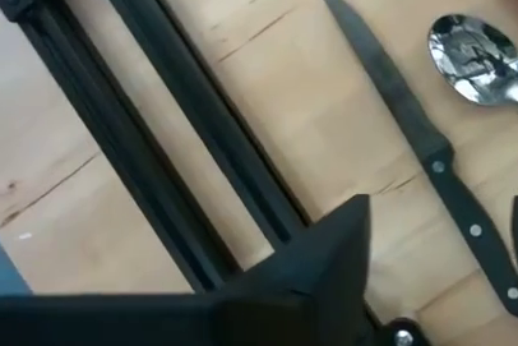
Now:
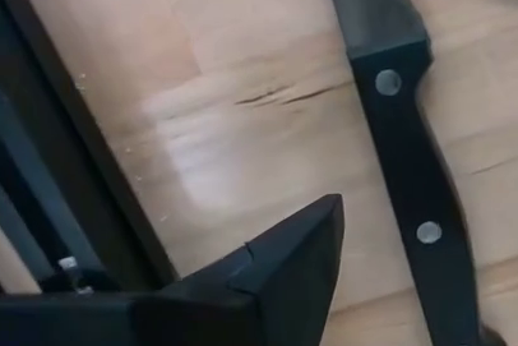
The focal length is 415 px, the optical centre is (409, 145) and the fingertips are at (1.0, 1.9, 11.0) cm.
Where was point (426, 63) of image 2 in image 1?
[452, 154]
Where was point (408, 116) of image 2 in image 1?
[451, 179]
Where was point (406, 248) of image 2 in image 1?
[468, 245]
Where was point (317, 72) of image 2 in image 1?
[407, 170]
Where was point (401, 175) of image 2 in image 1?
[455, 207]
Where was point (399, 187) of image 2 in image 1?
[456, 213]
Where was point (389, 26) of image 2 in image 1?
[431, 141]
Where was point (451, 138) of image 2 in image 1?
[473, 185]
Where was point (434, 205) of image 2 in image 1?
[475, 217]
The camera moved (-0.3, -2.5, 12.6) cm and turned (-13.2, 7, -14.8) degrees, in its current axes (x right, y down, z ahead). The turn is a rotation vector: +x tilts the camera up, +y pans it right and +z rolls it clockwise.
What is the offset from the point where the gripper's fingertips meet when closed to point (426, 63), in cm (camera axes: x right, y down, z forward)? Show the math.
Match in image 1: (452, 154)
Lens distortion: small
Corrected for the turn = (452, 154) rotated by (13.2, -7, 14.8) degrees = (411, 63)
Shift in x = 411 - 426 = -15 px
Pixels from centre = 411 - 409 = 2 px
Depth = (focal length * move right - pixels from centre * move ahead) / shift = (415 * (-0.3) - 2 * 12.6) / (-15) = (-124.5 - 25.2) / (-15) = -149.7 / (-15) = 10.0 cm
Right of the camera = (x - centre x) * depth / focal length = (426 - 409) * 10.0 / 415 = 0.4 cm
Down from the camera = (y - centre y) * depth / focal length = (63 - 145) * 10.0 / 415 = -2.0 cm
Offset = (right, down, depth) - fingertips = (0.4, -2.0, 10.0) - (1.0, 1.9, 11.0) = (-0.6, -3.9, -1.0) cm
If I closed now, would that point be between the fingertips? no
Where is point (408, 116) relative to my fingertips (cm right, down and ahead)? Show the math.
Match in image 1: (451, 179)
Lens distortion: small
Corrected for the turn = (451, 179) rotated by (13.2, -7, 14.8) degrees = (403, 87)
Shift in y = 87 - 116 = -29 px
Pixels from centre = 87 - 145 = -58 px
Depth = (focal length * move down - pixels from centre * move ahead) / shift = (415 * (-2.5) - (-58) * 12.6) / (-29) = (-1037.5 - (-730.8)) / (-29) = -306.7 / (-29) = 10.6 cm
Right of the camera = (x - centre x) * depth / focal length = (408 - 409) * 10.6 / 415 = 0.0 cm
Down from the camera = (y - centre y) * depth / focal length = (116 - 145) * 10.6 / 415 = -0.7 cm
Offset = (right, down, depth) - fingertips = (0.0, -0.7, 10.6) - (1.0, 1.9, 11.0) = (-1.0, -2.6, -0.4) cm
If I closed now, would that point be between the fingertips? no
